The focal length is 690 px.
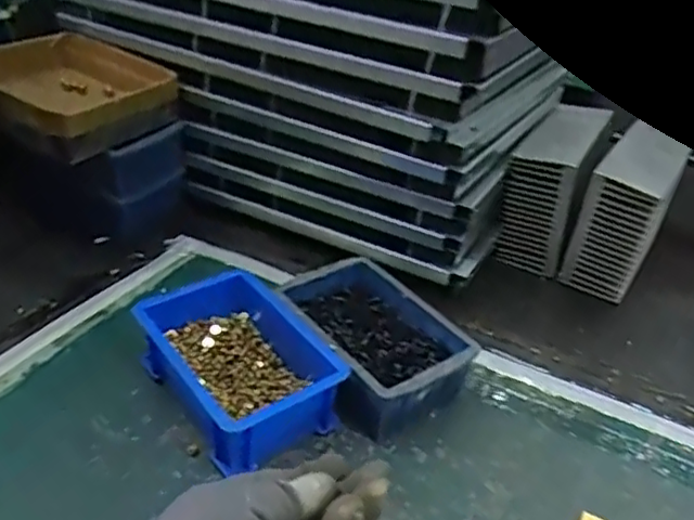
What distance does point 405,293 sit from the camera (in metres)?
0.552

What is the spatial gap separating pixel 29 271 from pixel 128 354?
0.556 feet

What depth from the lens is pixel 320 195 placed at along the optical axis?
0.698 meters

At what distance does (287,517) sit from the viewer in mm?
321

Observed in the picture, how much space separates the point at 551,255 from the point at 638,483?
248 millimetres

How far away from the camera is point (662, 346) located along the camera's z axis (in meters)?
0.603

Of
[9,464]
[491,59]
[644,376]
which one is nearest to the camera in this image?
[9,464]

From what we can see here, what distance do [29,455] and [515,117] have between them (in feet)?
1.582

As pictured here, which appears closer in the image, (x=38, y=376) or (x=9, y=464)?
(x=9, y=464)

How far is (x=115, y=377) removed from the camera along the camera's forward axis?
51.8cm

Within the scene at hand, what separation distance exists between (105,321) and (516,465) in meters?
0.348

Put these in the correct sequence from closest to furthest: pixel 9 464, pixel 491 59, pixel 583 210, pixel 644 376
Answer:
pixel 9 464 < pixel 491 59 < pixel 644 376 < pixel 583 210

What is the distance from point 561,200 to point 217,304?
1.058ft

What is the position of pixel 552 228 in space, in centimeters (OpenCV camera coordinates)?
(19.4, -3.0, 64.7)

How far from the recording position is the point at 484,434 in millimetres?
503

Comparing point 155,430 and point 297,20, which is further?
point 297,20

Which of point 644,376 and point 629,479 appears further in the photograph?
point 644,376

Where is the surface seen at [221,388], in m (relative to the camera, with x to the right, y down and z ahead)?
(-0.091, 0.093, 0.498)

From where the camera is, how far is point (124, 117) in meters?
0.641

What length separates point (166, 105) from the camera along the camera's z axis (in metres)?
0.679

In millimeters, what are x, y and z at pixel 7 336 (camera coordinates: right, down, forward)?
(-277, 62, 559)

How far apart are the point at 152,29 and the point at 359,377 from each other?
51.8 centimetres

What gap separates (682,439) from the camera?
0.514 metres
